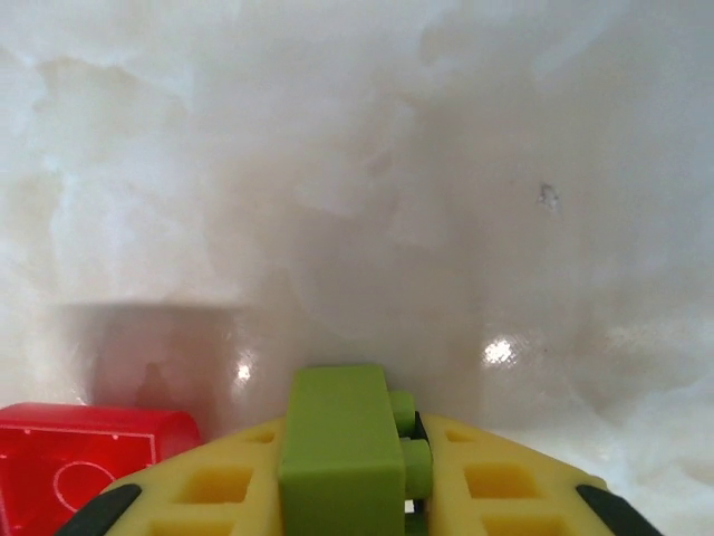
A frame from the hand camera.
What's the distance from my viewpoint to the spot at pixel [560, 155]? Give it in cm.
8.4 centimetres
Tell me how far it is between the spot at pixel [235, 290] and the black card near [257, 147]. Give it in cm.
Not in frame
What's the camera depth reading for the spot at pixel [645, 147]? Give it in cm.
8.3 centimetres
